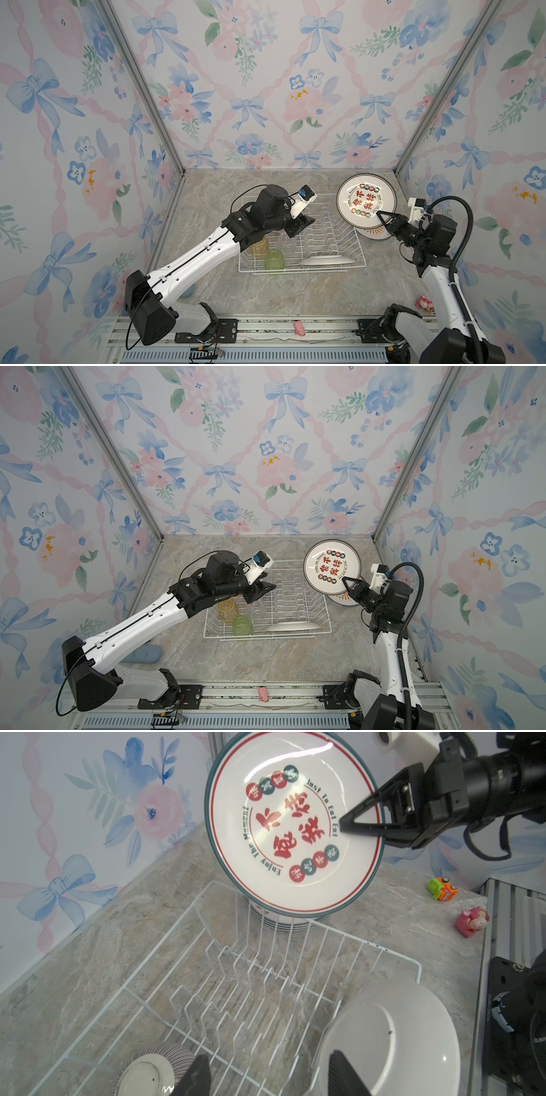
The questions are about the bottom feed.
What is the Euclidean distance from the gripper fingertips to the upturned striped bowl seen at <141, 1083>? Report lengths in centimetres. 24.8 cm
